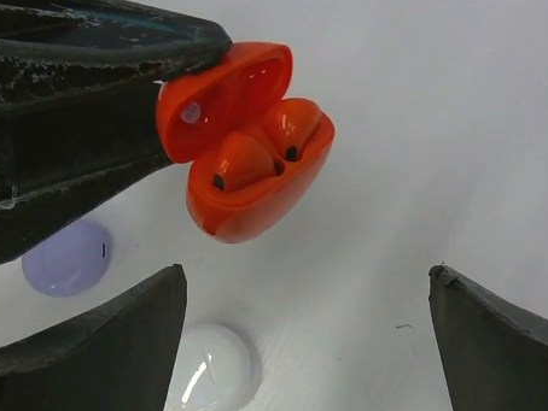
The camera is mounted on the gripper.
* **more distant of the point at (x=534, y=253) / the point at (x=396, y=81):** The point at (x=396, y=81).
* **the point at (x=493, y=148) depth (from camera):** 27.4 centimetres.
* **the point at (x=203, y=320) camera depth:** 27.2 centimetres.
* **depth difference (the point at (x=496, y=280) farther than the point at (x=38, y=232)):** 12.0 centimetres.
